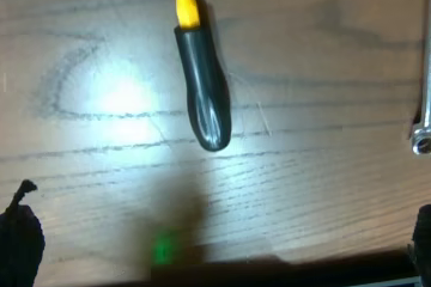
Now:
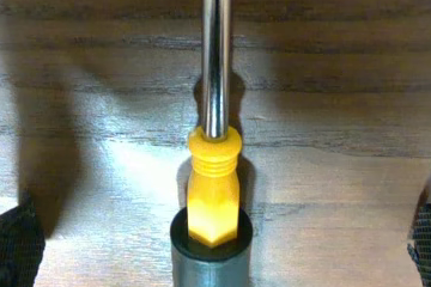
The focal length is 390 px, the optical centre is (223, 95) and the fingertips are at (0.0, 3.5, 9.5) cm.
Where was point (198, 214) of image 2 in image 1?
[181, 14]
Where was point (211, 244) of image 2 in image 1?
[189, 27]
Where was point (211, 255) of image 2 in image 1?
[189, 30]
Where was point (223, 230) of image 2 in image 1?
[192, 19]
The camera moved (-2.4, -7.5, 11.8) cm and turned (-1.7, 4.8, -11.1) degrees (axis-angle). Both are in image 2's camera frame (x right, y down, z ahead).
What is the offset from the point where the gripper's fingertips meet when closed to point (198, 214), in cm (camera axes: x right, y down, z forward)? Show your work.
In image 1: (181, 14)
Lens distortion: small
Corrected for the turn = (181, 14) rotated by (1.7, -4.8, 11.1) degrees = (165, -9)
Parallax in y = -9 - 214 = -223 px
Pixels from centre = -9 - 95 = -104 px
Depth = (focal length × move down - pixels from centre × move ahead) / parallax = (390 × (-7.5) - (-104) × 11.8) / (-223) = (-2925 - (-1227.2)) / (-223) = -1697.8 / (-223) = 7.6 cm
Right of the camera = (x - centre x) × depth / focal length = (198 - 223) × 7.6 / 390 = -0.5 cm
Down from the camera = (y - centre y) × depth / focal length = (214 - 95) × 7.6 / 390 = 2.3 cm
From the fingertips = (right, down, depth) - fingertips = (-0.5, 2.3, 7.6) - (0.0, 3.5, 9.5) = (-0.5, -1.2, -1.9) cm
Between the fingers? no
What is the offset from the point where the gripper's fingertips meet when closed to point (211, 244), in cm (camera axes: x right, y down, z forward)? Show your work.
In image 1: (189, 27)
Lens distortion: small
Corrected for the turn = (189, 27) rotated by (1.7, -4.8, 11.1) degrees = (171, 6)
Parallax in y = 6 - 244 = -238 px
Pixels from centre = 6 - 95 = -89 px
Depth = (focal length × move down - pixels from centre × move ahead) / parallax = (390 × (-7.5) - (-89) × 11.8) / (-238) = (-2925 - (-1050.2)) / (-238) = -1874.8 / (-238) = 7.9 cm
Right of the camera = (x - centre x) × depth / focal length = (211 - 223) × 7.9 / 390 = -0.2 cm
Down from the camera = (y - centre y) × depth / focal length = (244 - 95) × 7.9 / 390 = 3.0 cm
From the fingertips = (right, down, depth) - fingertips = (-0.2, 3.0, 7.9) - (0.0, 3.5, 9.5) = (-0.2, -0.5, -1.6) cm
Between the fingers? maybe
